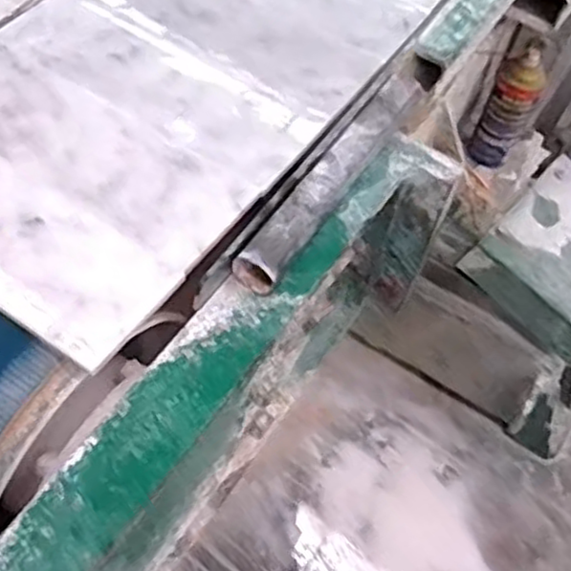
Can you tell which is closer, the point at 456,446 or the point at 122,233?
the point at 122,233

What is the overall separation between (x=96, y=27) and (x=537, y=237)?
0.722 m

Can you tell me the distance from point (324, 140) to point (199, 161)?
110 mm

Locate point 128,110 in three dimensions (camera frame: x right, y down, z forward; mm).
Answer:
(-135, -151, 617)

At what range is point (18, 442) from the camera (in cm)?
47.8

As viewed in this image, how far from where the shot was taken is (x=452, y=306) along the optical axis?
1.171 metres

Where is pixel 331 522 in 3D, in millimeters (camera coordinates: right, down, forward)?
(76, 396, 1217)

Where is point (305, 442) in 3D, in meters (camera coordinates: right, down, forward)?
(0.035, 0.279, 1.292)

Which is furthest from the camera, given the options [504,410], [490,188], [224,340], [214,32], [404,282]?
[504,410]

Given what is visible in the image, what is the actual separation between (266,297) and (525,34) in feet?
2.478

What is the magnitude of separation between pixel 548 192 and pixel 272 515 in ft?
2.251

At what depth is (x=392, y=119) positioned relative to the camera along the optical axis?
2.158ft

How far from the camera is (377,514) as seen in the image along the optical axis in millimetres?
1227

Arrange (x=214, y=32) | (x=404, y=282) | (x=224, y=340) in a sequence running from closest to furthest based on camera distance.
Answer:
(x=224, y=340), (x=214, y=32), (x=404, y=282)

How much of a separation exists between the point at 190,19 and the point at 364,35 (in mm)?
170

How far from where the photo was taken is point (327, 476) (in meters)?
1.260

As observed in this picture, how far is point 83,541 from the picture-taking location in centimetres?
44.7

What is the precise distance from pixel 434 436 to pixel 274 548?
34.9 cm

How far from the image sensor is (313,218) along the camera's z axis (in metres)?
0.577

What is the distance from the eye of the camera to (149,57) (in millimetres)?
654

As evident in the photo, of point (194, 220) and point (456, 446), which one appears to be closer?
point (194, 220)

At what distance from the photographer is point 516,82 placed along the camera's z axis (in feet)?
3.355
